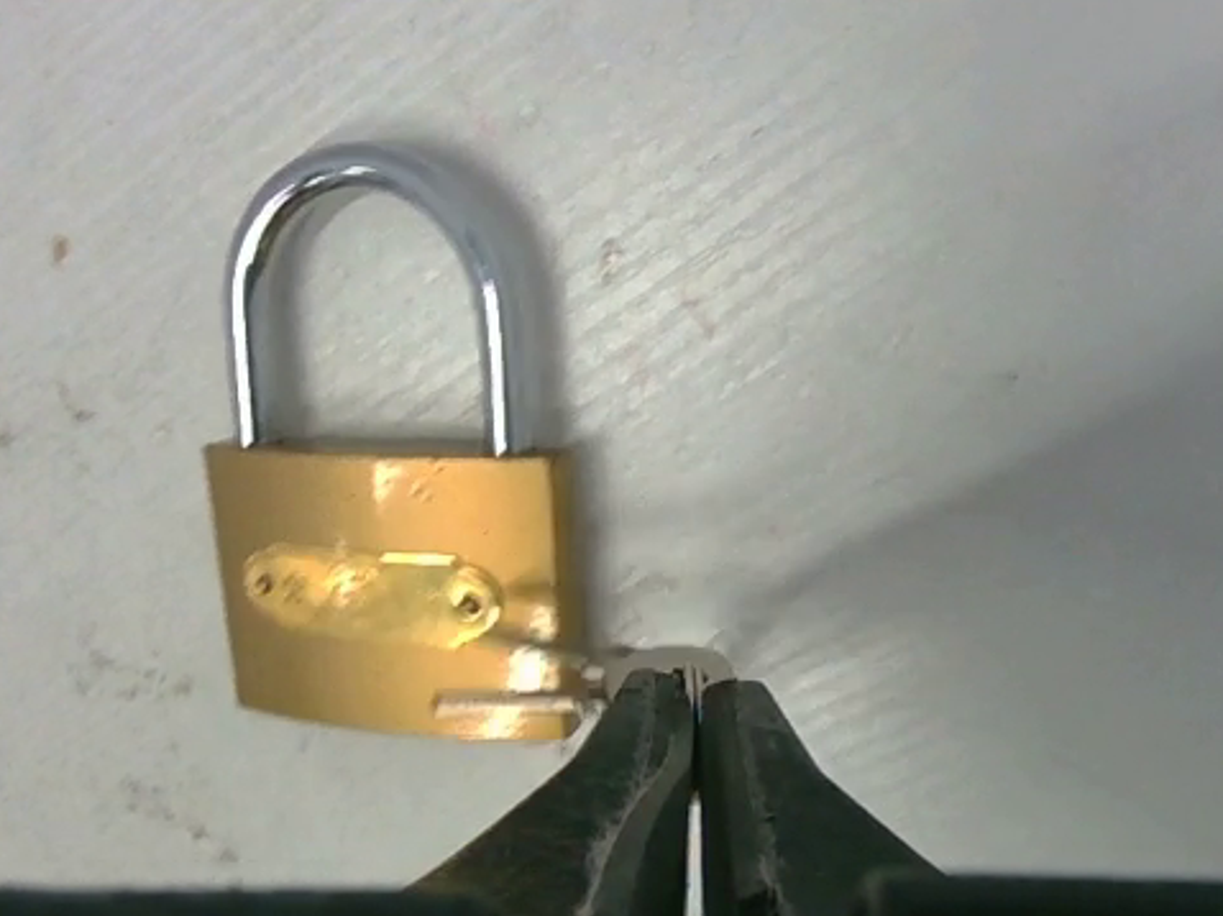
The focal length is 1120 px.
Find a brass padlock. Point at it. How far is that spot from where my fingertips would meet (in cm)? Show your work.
Where the fingertips would meet: pixel (693, 690), depth ~ 14.9 cm
Brass padlock: pixel (395, 561), depth ~ 18.9 cm
Forward = object depth - fingertip depth = 18.9 - 14.9 = 4.0 cm
Right of the fingertips ~ -5.1 cm
Down from the fingertips ~ -1.7 cm
Straight-line distance = sqrt(forward**2 + right**2 + down**2) = sqrt(4.0**2 + (-5.1)**2 + (-1.7)**2) = 6.7 cm
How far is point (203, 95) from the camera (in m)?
0.191
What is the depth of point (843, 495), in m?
0.187
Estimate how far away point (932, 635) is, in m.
0.190
